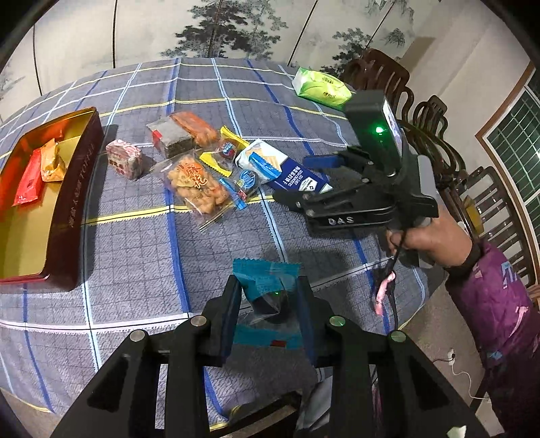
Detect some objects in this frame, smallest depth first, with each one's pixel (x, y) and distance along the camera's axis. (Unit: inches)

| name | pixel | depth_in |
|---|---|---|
| pink wrapped candy | [126, 157] | 6.8 |
| clear bag of snacks | [183, 174] | 7.7 |
| yellow snack packet | [220, 159] | 9.0 |
| blue white packet | [274, 168] | 9.0 |
| clear bag of snacks | [203, 134] | 9.0 |
| brown wooden chair | [374, 69] | 38.2 |

